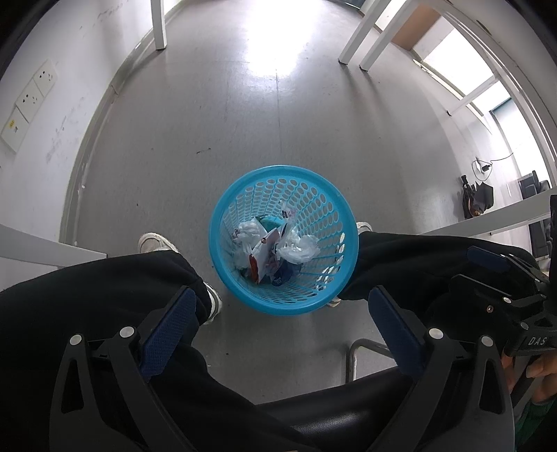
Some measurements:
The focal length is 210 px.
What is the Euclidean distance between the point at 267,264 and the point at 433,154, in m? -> 1.123
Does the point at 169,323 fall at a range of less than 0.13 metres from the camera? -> yes
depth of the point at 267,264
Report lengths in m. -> 0.506
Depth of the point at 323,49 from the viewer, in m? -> 0.926
